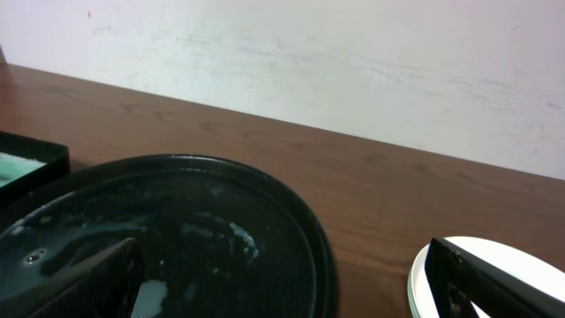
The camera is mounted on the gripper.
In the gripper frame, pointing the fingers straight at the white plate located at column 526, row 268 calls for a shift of 252 mm to the right and 152 mm down.
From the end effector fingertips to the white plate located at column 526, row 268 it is 330 mm.
